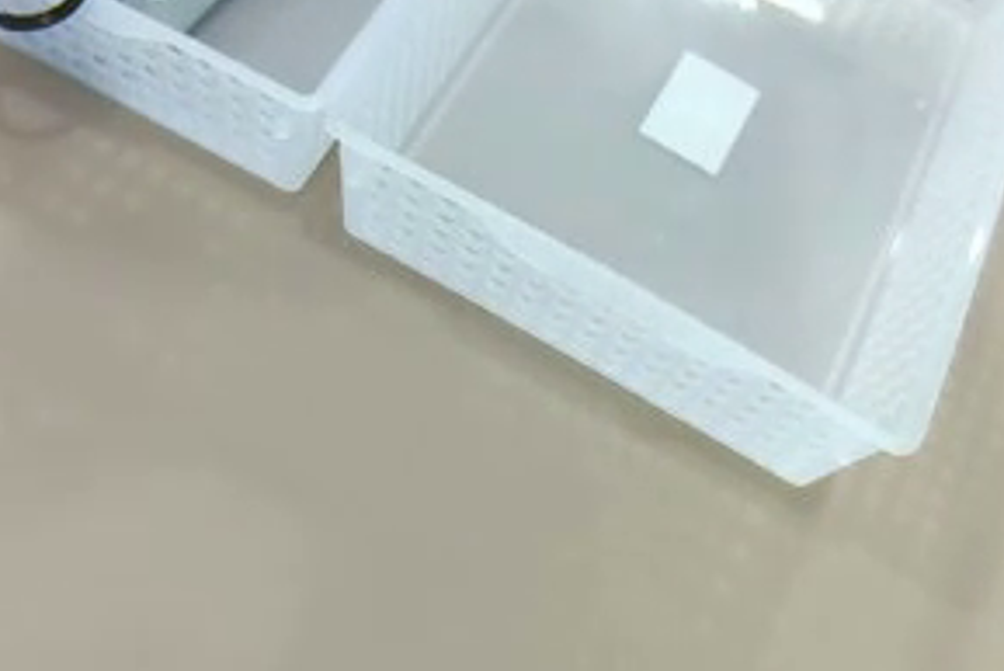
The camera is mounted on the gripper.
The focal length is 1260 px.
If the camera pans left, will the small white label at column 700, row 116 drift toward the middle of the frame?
No.
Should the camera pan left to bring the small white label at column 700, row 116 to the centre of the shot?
No.
